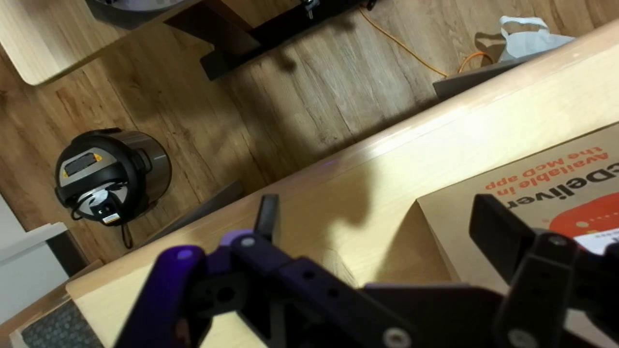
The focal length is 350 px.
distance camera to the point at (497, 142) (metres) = 0.47
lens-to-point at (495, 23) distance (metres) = 1.16
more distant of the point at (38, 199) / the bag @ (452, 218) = point at (38, 199)
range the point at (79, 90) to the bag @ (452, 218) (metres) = 1.35
